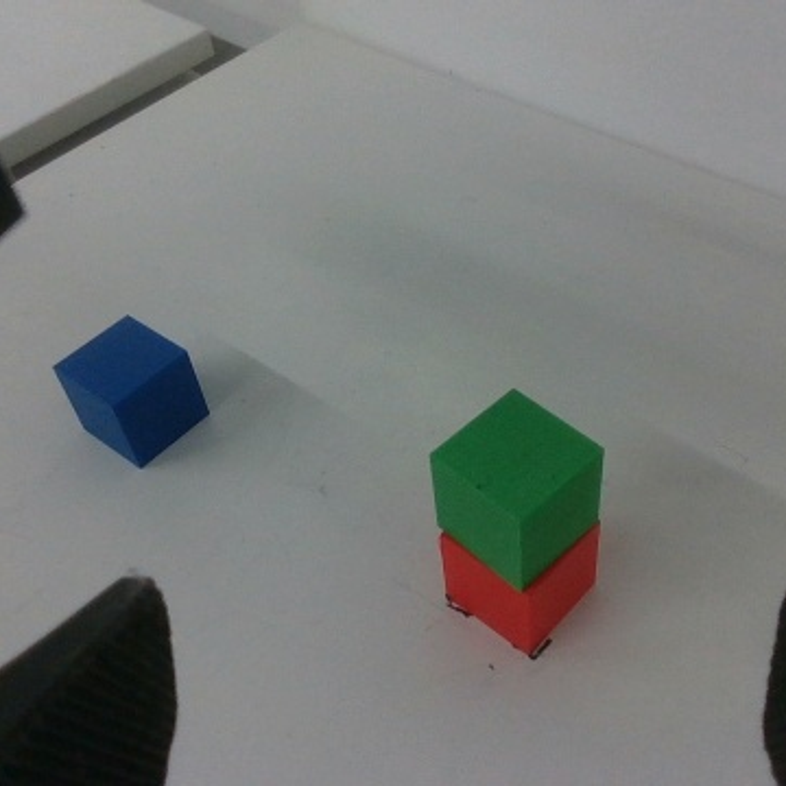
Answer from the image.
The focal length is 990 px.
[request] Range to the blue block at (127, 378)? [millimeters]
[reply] About 515 mm from the camera.
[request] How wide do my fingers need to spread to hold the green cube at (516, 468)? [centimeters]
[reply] My estimate is 6.8 cm.
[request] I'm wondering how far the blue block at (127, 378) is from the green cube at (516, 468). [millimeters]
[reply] 232 mm or so.
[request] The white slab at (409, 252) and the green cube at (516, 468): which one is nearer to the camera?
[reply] The green cube is nearer.
